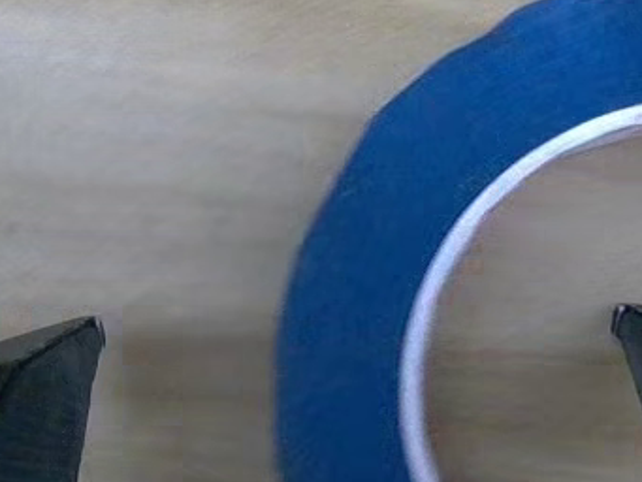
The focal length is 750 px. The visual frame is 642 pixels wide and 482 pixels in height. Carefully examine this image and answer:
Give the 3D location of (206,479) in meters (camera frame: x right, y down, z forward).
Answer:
(-0.017, 0.035, 0.107)

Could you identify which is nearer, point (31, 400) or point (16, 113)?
point (31, 400)

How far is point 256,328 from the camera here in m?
0.11

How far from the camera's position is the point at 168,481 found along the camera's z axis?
0.353ft

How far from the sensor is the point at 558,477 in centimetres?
10.5

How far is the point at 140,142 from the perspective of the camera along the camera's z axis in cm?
11.4

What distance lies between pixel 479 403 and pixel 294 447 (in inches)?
1.09

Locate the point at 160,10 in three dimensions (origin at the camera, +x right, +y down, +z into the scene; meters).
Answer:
(-0.025, -0.036, 0.116)

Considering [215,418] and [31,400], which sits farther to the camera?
[215,418]

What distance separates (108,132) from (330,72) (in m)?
0.04

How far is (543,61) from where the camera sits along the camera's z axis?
0.10 meters

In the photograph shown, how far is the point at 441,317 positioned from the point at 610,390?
27 mm

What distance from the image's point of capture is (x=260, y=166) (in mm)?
113

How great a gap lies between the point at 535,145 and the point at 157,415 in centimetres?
6.7

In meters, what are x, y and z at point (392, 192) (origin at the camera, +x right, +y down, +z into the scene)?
(0.010, -0.006, 0.104)

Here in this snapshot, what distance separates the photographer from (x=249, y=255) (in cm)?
11.2

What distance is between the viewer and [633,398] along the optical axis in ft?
0.35

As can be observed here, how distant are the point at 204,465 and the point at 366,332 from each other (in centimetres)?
3.2

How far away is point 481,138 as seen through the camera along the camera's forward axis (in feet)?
0.34

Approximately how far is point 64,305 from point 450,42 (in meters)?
0.07

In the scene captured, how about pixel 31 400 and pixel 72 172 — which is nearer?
pixel 31 400
